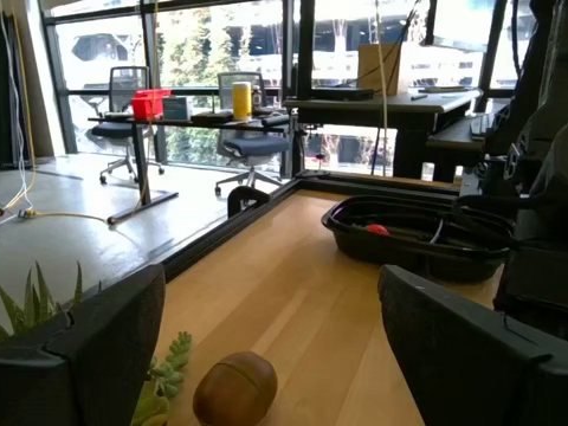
What left/right and up/down correction puts the brown fruit located at (x=233, y=397) dead ahead of the jaws? Use a full sentence.
The lateral and vertical move bringing the gripper in line with the brown fruit located at (x=233, y=397) is 0.6 inches to the left and 5.7 inches down.

I need the approach-axis distance from the fingertips to the brown fruit located at (x=233, y=397). Use a full sentence.
Measured along the approach axis, the fingertips are short of the brown fruit located at (x=233, y=397) by 4.0 inches.

